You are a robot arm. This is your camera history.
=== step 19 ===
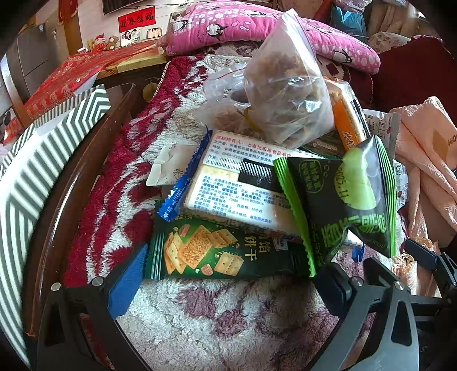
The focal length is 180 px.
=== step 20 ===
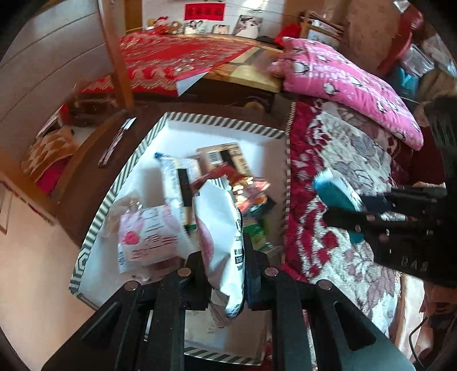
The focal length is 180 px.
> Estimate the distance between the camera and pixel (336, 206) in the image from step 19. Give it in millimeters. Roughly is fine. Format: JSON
{"answer_mm": 62}
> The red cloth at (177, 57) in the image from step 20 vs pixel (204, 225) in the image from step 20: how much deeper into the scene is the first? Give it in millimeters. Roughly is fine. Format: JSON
{"answer_mm": 502}
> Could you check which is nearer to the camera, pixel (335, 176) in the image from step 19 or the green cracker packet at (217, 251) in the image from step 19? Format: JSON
{"answer": "pixel (335, 176) in the image from step 19"}
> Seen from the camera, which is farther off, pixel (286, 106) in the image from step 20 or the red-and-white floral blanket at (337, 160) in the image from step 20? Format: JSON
{"answer": "pixel (286, 106) in the image from step 20"}
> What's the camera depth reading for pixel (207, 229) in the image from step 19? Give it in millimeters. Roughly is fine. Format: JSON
{"answer_mm": 94}
